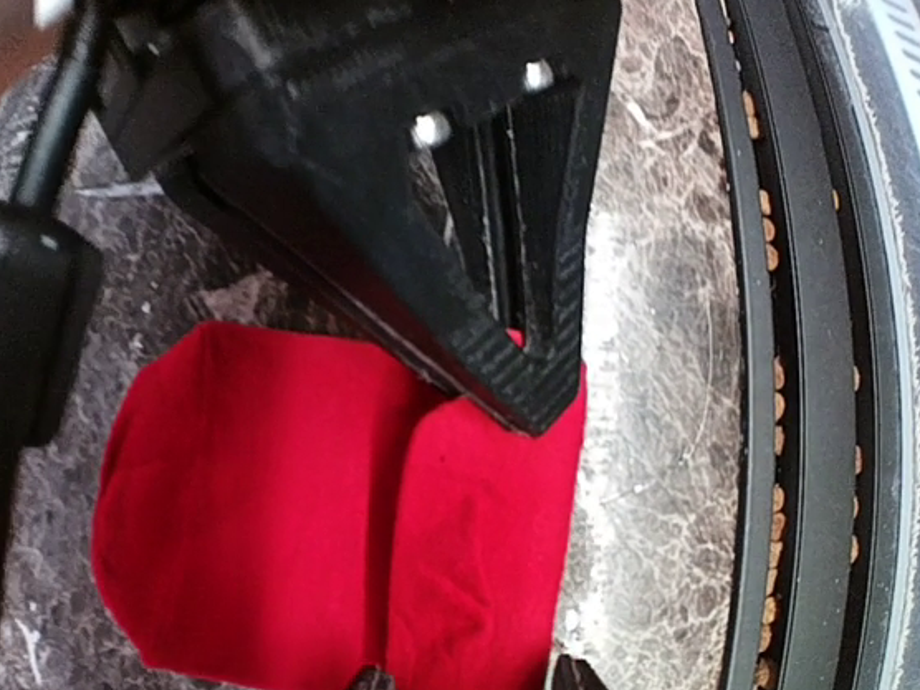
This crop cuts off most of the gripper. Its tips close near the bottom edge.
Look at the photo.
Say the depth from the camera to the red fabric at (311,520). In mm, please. 114
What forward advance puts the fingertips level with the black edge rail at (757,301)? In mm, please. 71
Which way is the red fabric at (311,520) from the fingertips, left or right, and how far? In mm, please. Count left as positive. +33
